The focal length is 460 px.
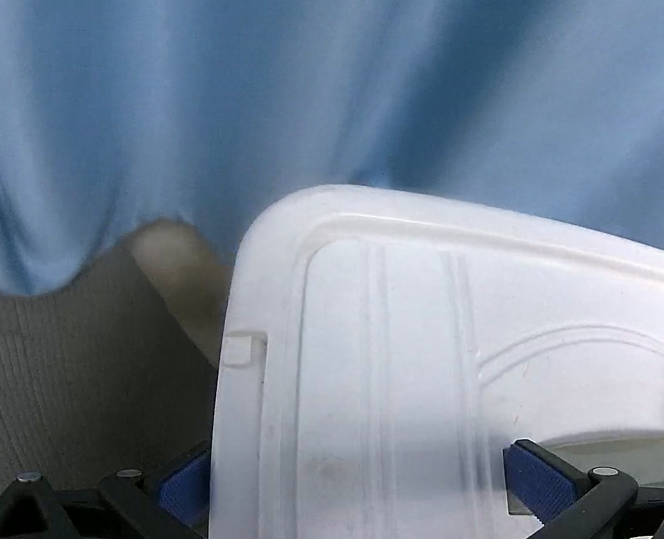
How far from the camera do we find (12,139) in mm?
305

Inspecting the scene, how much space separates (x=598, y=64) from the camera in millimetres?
301

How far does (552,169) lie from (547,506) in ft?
1.11

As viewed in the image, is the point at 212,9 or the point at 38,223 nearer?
the point at 212,9

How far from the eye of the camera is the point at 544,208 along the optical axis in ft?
1.30

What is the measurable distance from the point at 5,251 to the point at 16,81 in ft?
0.52

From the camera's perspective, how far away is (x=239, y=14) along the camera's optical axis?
1.011ft

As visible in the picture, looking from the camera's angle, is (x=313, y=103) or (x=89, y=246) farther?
(x=89, y=246)

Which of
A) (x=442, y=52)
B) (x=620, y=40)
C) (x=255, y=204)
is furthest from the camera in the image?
(x=255, y=204)

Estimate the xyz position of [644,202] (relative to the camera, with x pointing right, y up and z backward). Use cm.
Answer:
(28.2, 7.2, -35.5)

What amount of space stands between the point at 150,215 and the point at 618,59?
0.48 meters

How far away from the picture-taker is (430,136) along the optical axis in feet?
1.35

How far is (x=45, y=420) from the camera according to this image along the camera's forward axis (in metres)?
0.40

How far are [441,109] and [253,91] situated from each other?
0.538 ft

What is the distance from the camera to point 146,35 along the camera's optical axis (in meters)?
0.32

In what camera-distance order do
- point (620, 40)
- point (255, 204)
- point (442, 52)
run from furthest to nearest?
point (255, 204), point (442, 52), point (620, 40)

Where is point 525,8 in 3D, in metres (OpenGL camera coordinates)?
(0.145, 0.214, -0.305)

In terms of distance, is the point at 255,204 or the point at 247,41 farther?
the point at 255,204

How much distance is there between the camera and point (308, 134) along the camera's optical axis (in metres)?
0.38

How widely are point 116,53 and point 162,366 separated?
42.1cm

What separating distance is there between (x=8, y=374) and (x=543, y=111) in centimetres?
53.7

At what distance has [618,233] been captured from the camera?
38.2 centimetres

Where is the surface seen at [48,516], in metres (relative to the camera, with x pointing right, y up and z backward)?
(-0.056, -0.044, -0.067)
